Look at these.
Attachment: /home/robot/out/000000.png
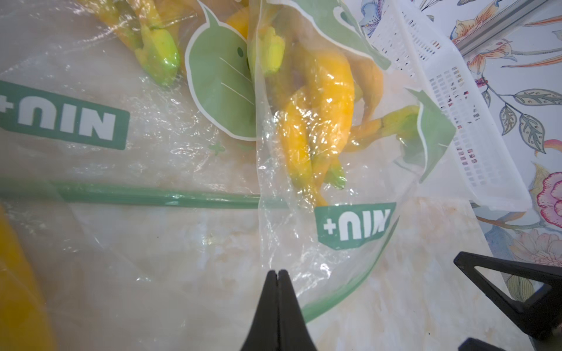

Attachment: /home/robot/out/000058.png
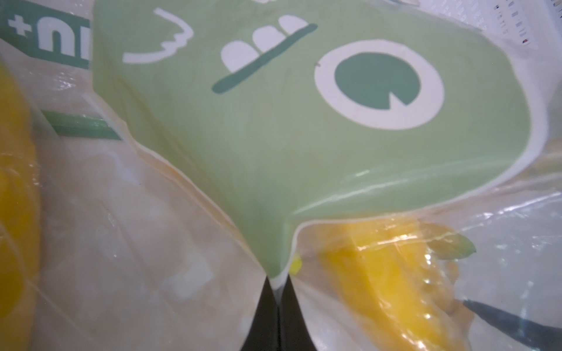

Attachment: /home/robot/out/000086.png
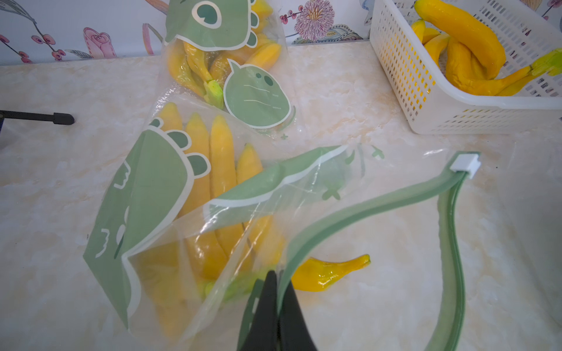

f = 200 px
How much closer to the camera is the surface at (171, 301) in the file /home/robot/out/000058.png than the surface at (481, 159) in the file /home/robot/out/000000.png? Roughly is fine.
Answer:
249 mm
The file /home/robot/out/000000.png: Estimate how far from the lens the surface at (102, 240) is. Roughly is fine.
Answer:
134 mm
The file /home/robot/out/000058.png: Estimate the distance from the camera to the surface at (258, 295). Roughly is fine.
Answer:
139 mm
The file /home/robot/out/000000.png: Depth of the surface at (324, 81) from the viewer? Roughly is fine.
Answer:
153 mm
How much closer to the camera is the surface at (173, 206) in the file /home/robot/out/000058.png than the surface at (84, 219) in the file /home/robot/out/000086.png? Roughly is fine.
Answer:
106 mm
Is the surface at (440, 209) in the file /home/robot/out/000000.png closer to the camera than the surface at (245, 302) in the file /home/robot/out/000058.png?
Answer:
No
